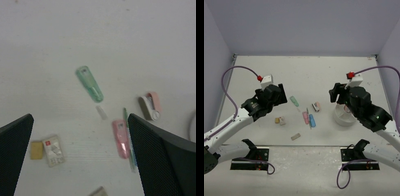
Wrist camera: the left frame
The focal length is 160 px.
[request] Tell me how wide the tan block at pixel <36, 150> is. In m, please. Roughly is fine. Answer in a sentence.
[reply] The tan block at pixel <36, 150> has a width of 0.02 m.
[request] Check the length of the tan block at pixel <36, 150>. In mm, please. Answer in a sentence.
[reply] In the real world, the longest dimension of the tan block at pixel <36, 150> is about 34 mm.
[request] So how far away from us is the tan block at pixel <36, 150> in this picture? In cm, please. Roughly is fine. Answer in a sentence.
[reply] Measured from the camera, the tan block at pixel <36, 150> is 30 cm away.
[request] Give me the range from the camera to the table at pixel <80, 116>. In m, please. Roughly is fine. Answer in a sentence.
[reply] Along the camera's viewing axis, the table at pixel <80, 116> is 0.34 m out.
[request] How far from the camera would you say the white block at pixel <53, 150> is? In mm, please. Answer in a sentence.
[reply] The distance from the camera to the white block at pixel <53, 150> is 304 mm.
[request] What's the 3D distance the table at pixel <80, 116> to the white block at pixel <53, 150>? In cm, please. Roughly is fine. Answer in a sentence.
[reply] The table at pixel <80, 116> and the white block at pixel <53, 150> sit about 9 cm from each other.
